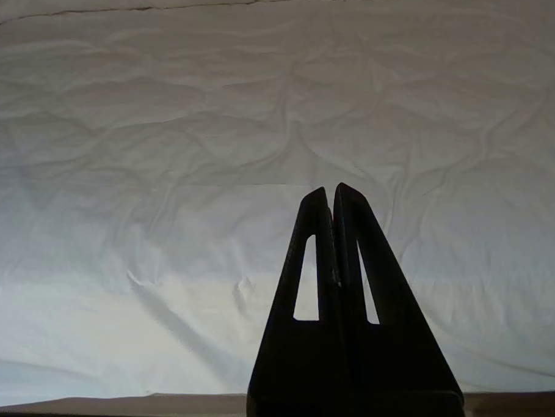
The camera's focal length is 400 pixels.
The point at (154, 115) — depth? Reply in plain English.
The depth of the point at (154, 115) is 0.670 meters.
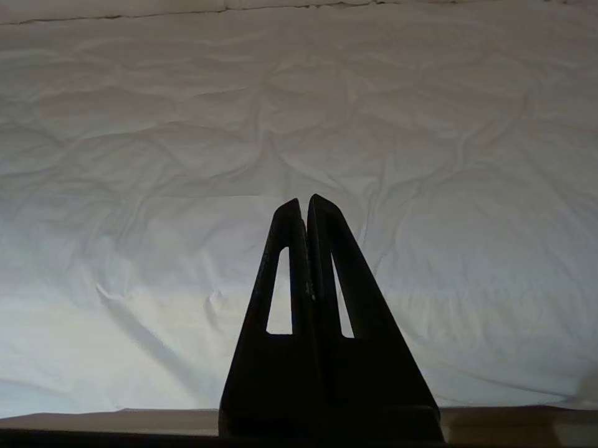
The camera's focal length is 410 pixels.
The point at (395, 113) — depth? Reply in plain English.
The depth of the point at (395, 113) is 0.679 meters.
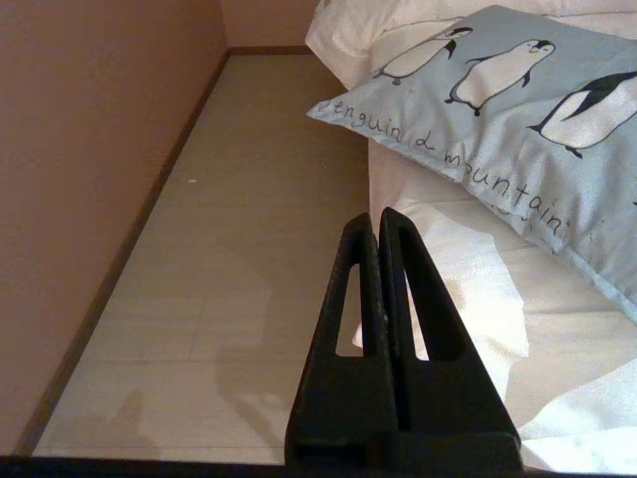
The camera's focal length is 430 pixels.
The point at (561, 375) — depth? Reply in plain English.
The depth of the point at (561, 375) is 0.418 meters.
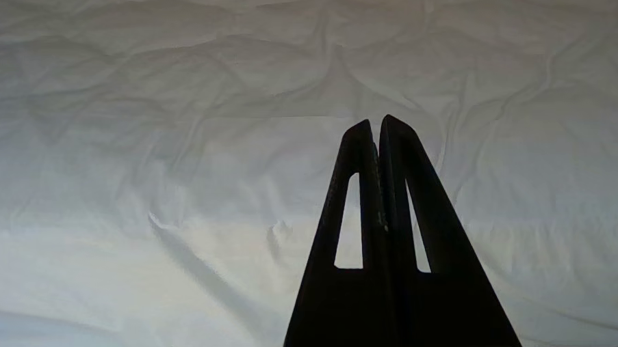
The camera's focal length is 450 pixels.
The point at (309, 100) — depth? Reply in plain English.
The depth of the point at (309, 100) is 0.530 meters.
